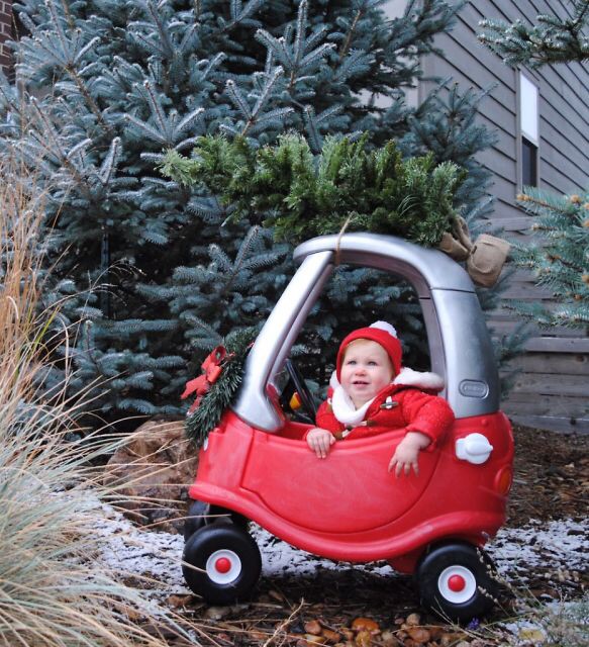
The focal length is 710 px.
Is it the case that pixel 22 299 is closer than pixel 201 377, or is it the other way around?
pixel 201 377

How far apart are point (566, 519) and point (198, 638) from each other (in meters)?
1.99

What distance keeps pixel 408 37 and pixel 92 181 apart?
1.82 meters

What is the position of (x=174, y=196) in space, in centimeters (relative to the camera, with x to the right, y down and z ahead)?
(-54, -57, 319)

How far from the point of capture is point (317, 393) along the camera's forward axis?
128 inches

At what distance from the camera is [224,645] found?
1838 millimetres

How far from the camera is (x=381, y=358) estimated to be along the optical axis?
222 centimetres

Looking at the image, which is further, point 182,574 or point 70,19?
point 70,19

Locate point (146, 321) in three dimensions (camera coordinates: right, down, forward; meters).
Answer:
(-0.67, -0.01, 3.21)

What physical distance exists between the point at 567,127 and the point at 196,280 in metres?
8.43

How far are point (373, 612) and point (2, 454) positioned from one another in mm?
1166

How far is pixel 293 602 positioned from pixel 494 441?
788mm

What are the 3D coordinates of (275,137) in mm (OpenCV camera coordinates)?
(-90, -872, 3324)

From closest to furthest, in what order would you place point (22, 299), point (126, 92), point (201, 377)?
1. point (201, 377)
2. point (22, 299)
3. point (126, 92)

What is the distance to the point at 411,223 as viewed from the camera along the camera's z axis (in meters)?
2.08

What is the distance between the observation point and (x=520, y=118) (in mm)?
8125

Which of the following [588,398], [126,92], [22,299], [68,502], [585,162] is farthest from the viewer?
[585,162]

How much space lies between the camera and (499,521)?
205 cm

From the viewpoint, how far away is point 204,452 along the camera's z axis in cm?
218

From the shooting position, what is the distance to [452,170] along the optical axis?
202 cm

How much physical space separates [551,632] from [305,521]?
705mm

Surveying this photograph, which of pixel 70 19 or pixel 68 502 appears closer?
pixel 68 502

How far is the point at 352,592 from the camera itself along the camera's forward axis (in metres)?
2.27
